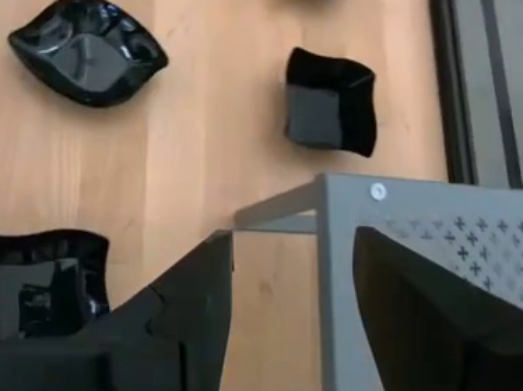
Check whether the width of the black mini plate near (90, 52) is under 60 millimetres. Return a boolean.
False
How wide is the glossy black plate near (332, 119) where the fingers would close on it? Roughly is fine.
79 millimetres
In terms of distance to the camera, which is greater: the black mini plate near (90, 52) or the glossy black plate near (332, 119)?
The glossy black plate
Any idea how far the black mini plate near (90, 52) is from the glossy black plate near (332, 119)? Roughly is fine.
205 millimetres
